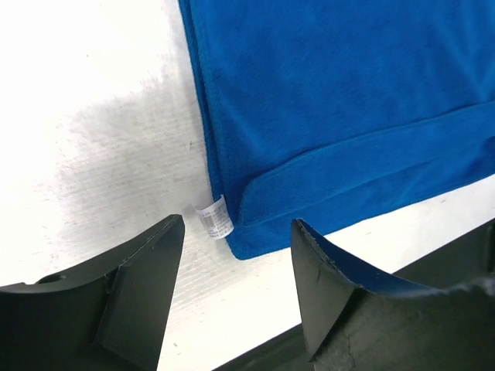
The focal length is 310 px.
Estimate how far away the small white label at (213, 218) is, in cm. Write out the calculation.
Physical size ~ 2.4 cm
Edges: (209, 206), (220, 239)
Size in pixels = sqrt((220 - 209)**2 + (239 - 206)**2) = 35 px
Depth = focal length * physical size / size in pixels = 310 * 2.4 / 35 = 21.3 cm
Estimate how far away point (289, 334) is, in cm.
27.3
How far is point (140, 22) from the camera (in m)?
0.16
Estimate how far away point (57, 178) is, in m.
0.17
